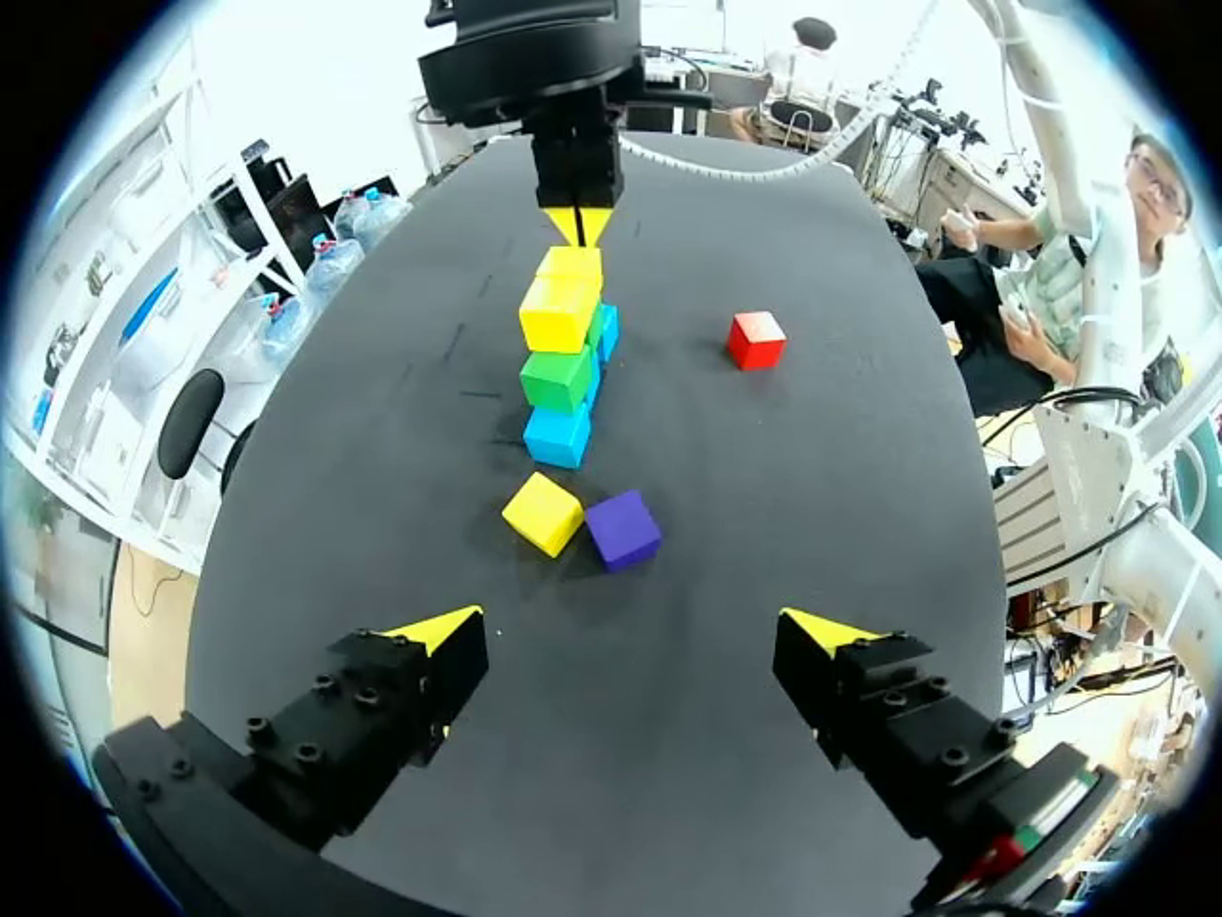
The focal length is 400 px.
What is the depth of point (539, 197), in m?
0.186
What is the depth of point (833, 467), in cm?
24.5
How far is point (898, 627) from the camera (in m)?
0.194
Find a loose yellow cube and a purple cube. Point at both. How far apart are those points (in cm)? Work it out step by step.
Loose yellow cube: pixel (543, 512), depth ~ 20.4 cm
Purple cube: pixel (623, 528), depth ~ 20.0 cm
Gap in the image plane ~ 4.2 cm
Depth gap = 20.4 - 20.0 = 0.4 cm
Straight-line distance = sqrt(gap in the image plane**2 + depth gap**2) = sqrt(4.2**2 + 0.4**2) = 4.2 cm
